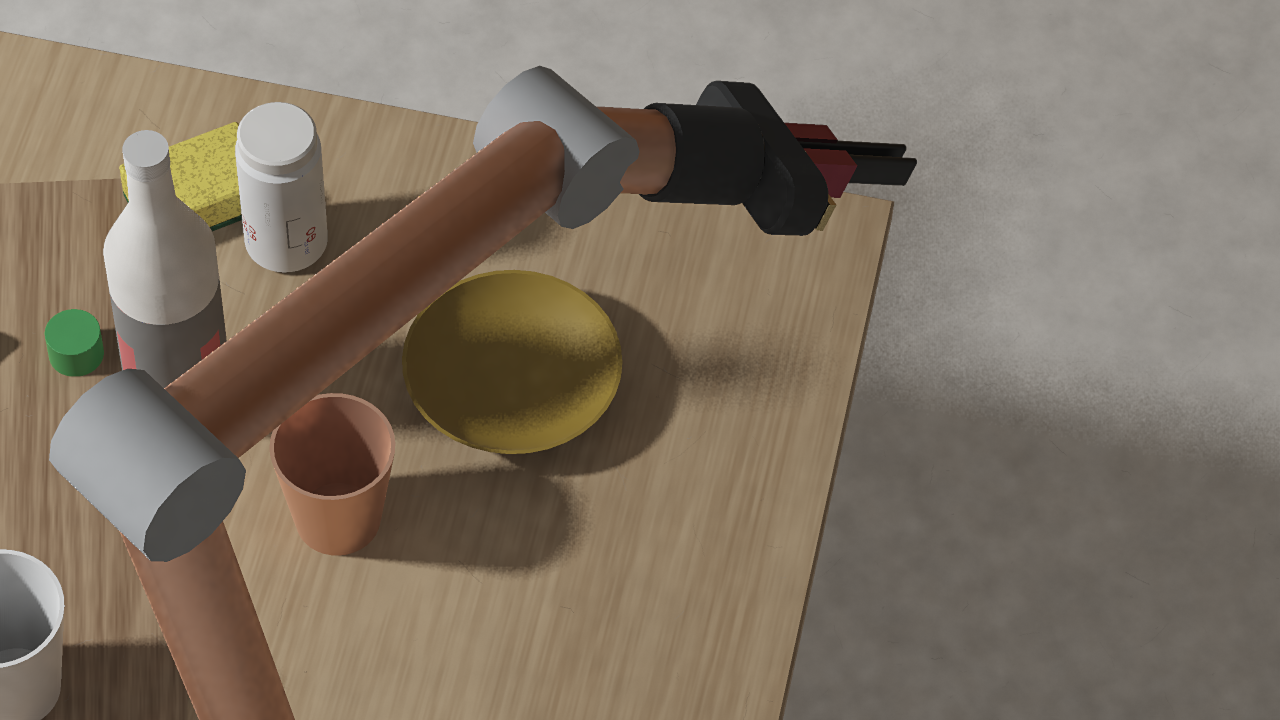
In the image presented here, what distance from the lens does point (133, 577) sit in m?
2.573

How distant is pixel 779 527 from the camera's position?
261.2 cm

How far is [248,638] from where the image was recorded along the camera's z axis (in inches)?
79.85

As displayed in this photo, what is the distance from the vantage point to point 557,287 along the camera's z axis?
2.686 m

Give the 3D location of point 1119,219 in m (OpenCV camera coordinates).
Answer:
(0.504, -0.148, 3.855)

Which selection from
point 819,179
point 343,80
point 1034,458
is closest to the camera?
point 819,179

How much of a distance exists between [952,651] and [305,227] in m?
1.112

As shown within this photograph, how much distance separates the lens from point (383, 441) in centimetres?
254.9

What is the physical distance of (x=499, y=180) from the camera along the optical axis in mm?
2117

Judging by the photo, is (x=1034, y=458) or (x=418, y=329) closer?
(x=418, y=329)

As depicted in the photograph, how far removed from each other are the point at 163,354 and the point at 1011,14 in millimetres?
1677

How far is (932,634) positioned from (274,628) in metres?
1.157

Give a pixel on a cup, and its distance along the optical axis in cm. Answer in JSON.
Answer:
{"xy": [334, 470], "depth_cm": 260.5}

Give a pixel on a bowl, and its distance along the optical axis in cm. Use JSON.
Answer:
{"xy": [512, 362], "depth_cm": 267.7}

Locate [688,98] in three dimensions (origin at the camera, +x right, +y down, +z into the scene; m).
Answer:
(0.052, -0.280, 3.926)

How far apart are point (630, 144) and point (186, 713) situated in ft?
1.901

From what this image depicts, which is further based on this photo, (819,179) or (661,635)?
(661,635)

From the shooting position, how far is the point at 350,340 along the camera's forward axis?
6.483 feet

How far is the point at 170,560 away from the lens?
1.906 metres
